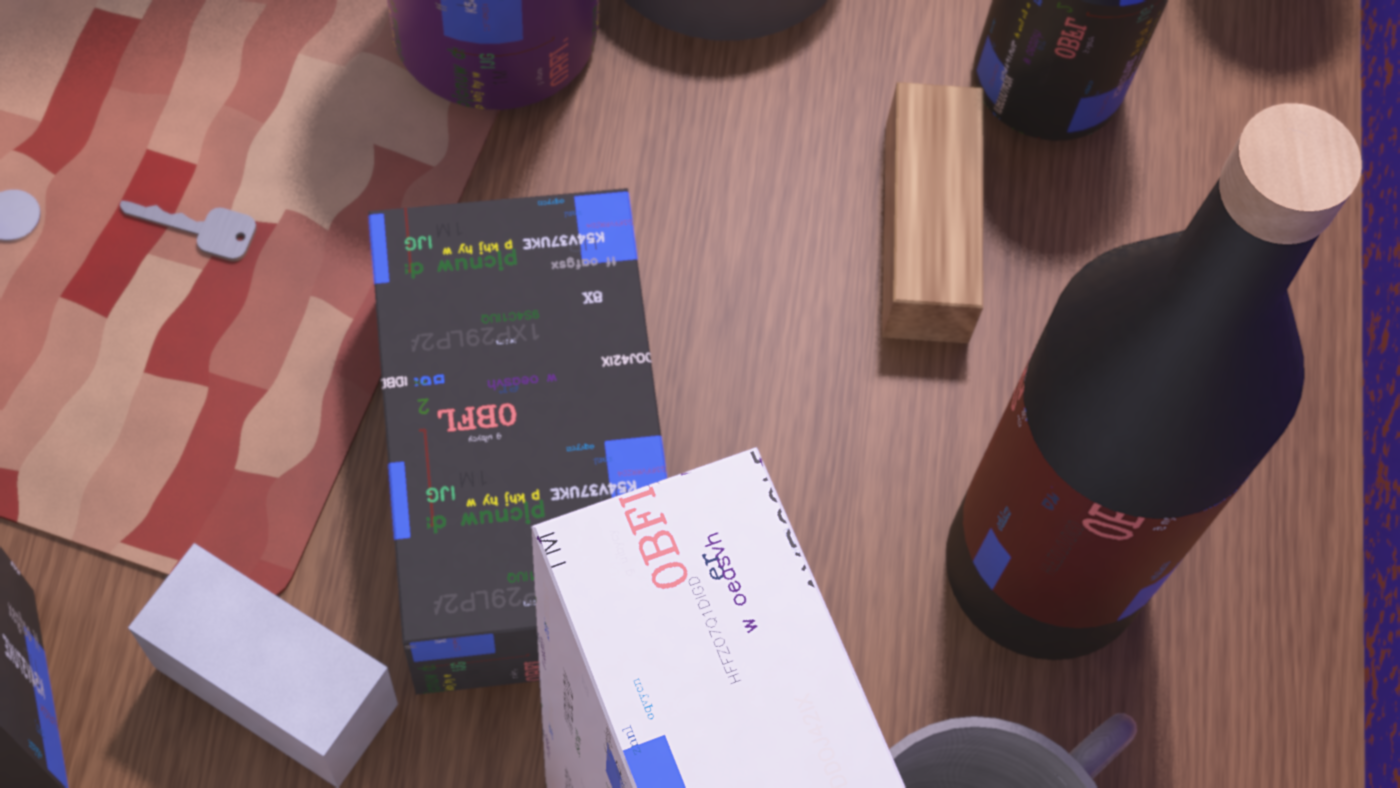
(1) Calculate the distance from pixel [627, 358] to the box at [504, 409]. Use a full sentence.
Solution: Going straight from pixel [627, 358] to the box at [504, 409] covers 4.7cm.
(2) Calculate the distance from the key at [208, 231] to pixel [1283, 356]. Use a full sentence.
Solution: Going straight from the key at [208, 231] to pixel [1283, 356] covers 42.5cm.
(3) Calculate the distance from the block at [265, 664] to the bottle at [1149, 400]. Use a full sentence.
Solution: Going straight from the block at [265, 664] to the bottle at [1149, 400] covers 30.8cm.
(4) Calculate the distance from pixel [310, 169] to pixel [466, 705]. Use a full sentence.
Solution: Going straight from pixel [310, 169] to pixel [466, 705] covers 22.7cm.
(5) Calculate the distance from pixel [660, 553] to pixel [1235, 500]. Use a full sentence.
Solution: Going straight from pixel [660, 553] to pixel [1235, 500] covers 37.0cm.
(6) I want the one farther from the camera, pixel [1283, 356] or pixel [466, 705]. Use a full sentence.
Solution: Comparing pixel [466, 705] and pixel [1283, 356], the more distant object is pixel [466, 705].
